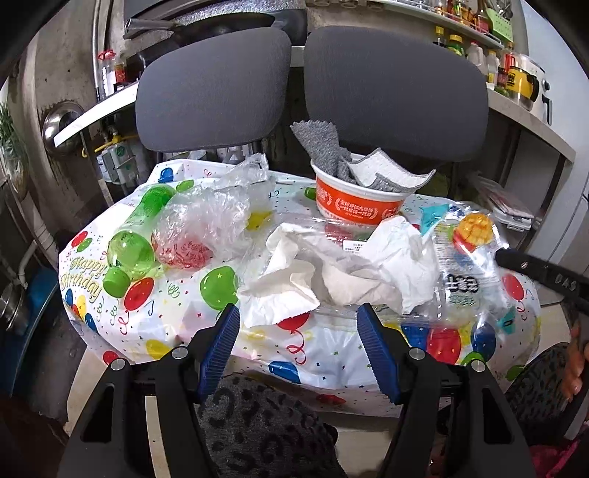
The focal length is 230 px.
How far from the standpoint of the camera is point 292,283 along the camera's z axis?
174 mm

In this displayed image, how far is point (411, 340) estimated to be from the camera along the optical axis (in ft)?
0.601

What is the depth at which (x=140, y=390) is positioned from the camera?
57 millimetres

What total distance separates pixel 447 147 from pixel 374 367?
46.9cm

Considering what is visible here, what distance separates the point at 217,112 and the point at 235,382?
0.465 m

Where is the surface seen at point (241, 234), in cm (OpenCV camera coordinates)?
(-5.8, -1.8, 23.2)

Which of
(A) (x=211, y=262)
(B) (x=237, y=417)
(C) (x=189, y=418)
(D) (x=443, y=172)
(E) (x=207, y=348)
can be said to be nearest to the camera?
(C) (x=189, y=418)

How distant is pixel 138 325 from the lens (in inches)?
7.66

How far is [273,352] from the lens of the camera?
0.642 feet

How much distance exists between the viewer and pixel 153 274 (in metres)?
0.245

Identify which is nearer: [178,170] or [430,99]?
[430,99]

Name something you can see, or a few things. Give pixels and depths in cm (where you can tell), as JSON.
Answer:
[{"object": "table", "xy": [331, 353], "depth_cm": 18.3}, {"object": "bag", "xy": [206, 217], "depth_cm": 21.0}, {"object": "bottle", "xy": [136, 235], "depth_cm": 21.9}, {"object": "wrapper", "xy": [461, 259]}, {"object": "crumpled tissue", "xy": [331, 268], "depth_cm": 17.0}, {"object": "cup", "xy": [357, 202], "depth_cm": 25.1}]

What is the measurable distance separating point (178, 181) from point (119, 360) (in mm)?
511

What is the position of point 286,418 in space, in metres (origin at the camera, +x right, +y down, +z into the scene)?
(-0.010, 0.164, 0.179)

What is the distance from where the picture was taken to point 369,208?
25.3 centimetres

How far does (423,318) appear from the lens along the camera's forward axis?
0.188 meters

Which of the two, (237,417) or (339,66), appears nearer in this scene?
(237,417)

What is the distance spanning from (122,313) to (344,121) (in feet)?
1.548
